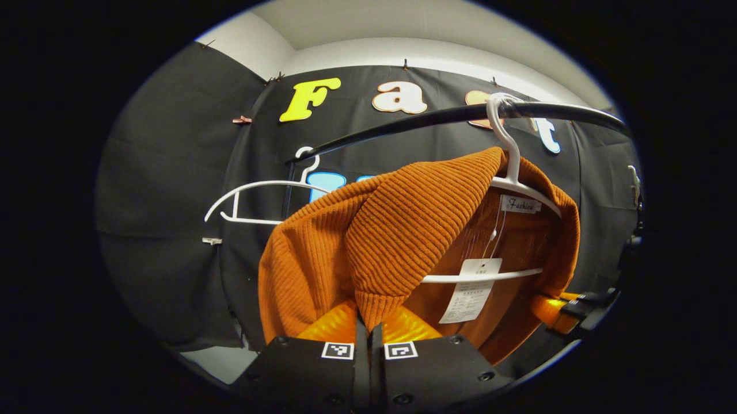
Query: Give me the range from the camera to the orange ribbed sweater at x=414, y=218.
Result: 9.4 centimetres.
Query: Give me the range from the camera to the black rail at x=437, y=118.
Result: 15.5 centimetres.
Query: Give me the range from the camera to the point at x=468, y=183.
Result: 9.2 centimetres.
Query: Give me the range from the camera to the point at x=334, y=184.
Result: 69.4 centimetres.
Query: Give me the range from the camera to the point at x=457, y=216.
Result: 8.8 centimetres.
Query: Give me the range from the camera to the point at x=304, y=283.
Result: 11.9 centimetres.
